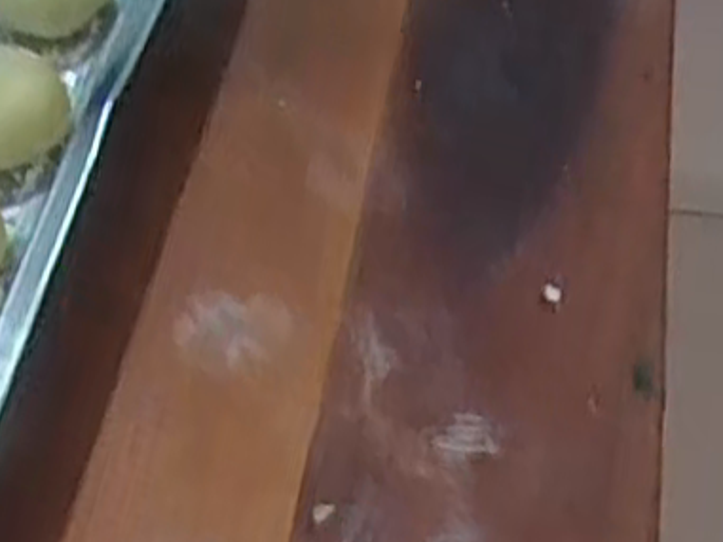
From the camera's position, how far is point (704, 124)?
931 millimetres

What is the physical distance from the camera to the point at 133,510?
0.462 meters

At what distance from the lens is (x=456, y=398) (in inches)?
19.20

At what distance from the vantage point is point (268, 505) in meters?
0.460

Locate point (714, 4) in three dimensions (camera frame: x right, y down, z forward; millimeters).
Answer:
(182, -137, 707)

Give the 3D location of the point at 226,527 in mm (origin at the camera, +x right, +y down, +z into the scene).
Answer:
(-45, 86, 455)

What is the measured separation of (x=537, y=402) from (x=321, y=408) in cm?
15.2

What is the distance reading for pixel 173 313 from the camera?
1.676ft

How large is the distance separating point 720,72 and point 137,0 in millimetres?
414

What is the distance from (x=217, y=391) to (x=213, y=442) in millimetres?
21

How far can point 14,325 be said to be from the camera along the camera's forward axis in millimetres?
445

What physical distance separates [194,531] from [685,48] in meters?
0.462

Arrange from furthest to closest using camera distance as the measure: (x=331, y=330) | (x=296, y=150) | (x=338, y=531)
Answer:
(x=296, y=150), (x=331, y=330), (x=338, y=531)

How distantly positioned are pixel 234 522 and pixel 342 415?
0.179 ft

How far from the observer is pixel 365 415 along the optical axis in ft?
1.582

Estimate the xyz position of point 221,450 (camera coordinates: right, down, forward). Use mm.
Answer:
(-49, 62, 473)

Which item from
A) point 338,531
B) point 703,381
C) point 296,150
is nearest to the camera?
point 338,531

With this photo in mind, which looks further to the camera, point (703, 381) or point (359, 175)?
point (703, 381)

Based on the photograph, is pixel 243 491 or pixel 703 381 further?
pixel 703 381

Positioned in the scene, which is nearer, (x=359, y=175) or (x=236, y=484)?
(x=236, y=484)

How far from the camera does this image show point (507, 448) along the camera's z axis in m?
0.475

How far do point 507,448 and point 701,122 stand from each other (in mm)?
506

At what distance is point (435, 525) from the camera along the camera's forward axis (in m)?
0.457
